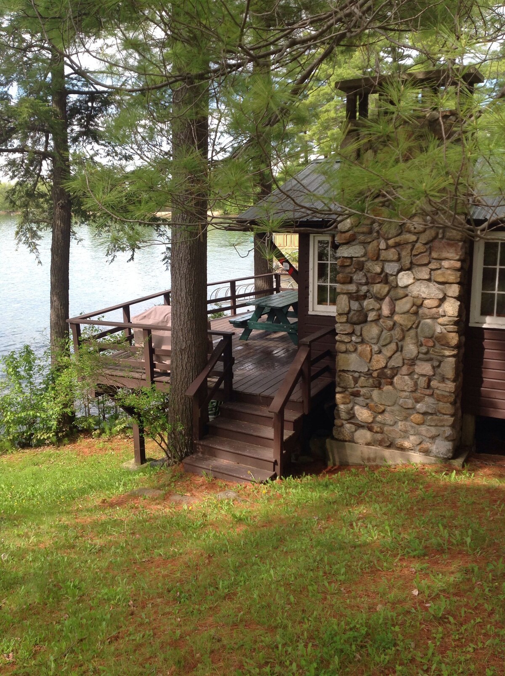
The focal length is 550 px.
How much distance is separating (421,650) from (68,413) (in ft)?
27.7

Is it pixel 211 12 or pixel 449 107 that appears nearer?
pixel 449 107

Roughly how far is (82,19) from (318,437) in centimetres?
539

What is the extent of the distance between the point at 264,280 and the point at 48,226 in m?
5.37

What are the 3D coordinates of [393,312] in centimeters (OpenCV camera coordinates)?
(157, -28, 615)

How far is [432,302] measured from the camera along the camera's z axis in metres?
5.93

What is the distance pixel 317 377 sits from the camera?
6984mm

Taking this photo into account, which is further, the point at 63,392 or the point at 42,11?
the point at 63,392

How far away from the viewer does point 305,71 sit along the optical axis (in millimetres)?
5293

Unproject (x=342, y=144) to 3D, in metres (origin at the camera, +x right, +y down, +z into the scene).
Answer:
(0.88, -1.91, 5.46)

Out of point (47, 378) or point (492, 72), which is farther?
point (47, 378)

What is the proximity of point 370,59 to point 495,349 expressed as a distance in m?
3.54

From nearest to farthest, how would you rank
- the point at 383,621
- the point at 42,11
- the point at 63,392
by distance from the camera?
the point at 383,621
the point at 42,11
the point at 63,392

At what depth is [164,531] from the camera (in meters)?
5.25

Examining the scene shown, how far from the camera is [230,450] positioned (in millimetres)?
6617

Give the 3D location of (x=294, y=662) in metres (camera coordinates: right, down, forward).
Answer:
(0.24, 1.88, 3.21)

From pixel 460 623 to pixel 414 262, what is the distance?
3610mm

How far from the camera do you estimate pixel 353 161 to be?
4.16 metres

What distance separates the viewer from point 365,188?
428 cm

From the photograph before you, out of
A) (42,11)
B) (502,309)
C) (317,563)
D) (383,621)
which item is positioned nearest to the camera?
(383,621)

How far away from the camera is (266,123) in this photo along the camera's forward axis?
15.0 ft

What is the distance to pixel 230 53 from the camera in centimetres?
472

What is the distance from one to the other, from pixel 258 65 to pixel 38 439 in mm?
8382
